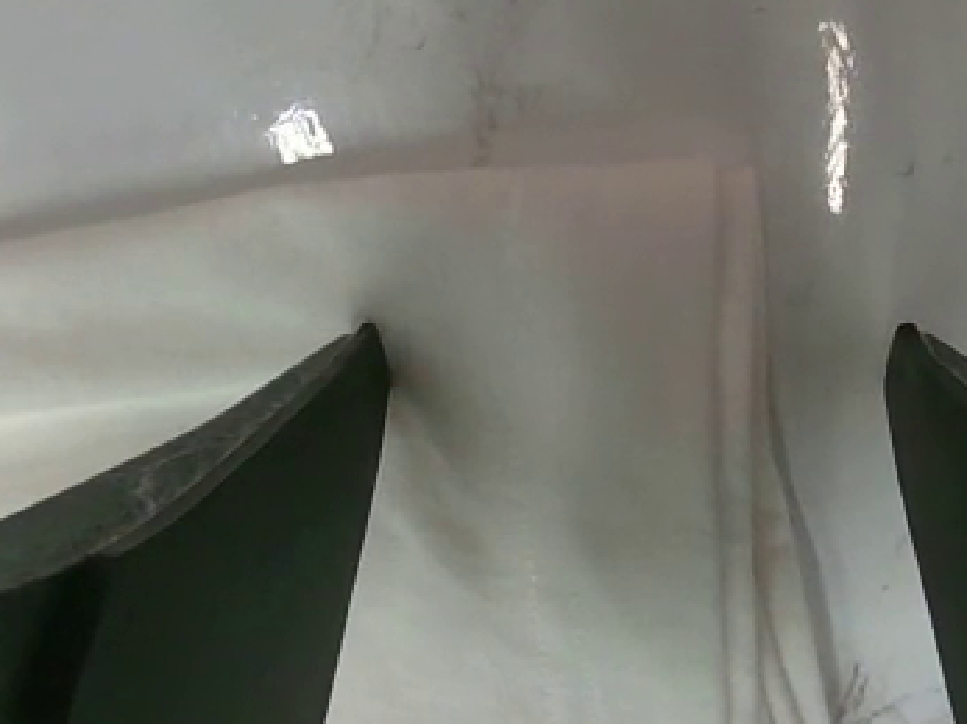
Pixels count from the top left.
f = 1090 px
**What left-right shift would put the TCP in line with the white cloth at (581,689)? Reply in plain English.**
For the white cloth at (581,689): 0.009 m to the left.

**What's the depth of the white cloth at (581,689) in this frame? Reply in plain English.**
The camera is 0.168 m from the white cloth at (581,689).

